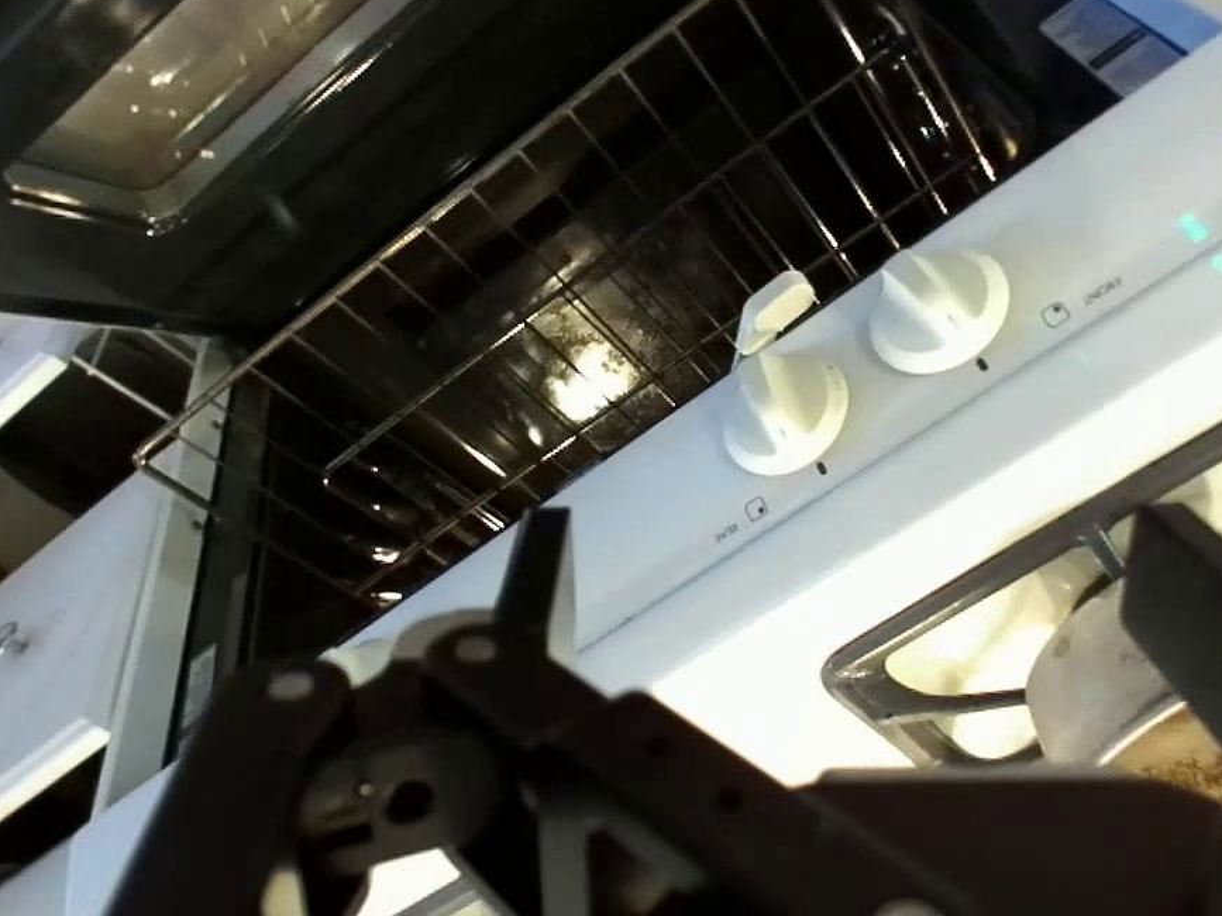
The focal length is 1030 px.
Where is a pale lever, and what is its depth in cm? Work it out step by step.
Pixel: (777, 309)
Endpoints: (735, 343), (805, 279)
Span in the image = √((805 - 735)² + (343 - 279)²) = 95 px
Actual span ≈ 4.4 cm
Depth = focal length · actual span / span in the image = 1030 · 4.4 / 95 = 47.7 cm
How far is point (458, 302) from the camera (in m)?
0.92
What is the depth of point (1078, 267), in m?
0.41
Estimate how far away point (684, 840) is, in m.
0.08
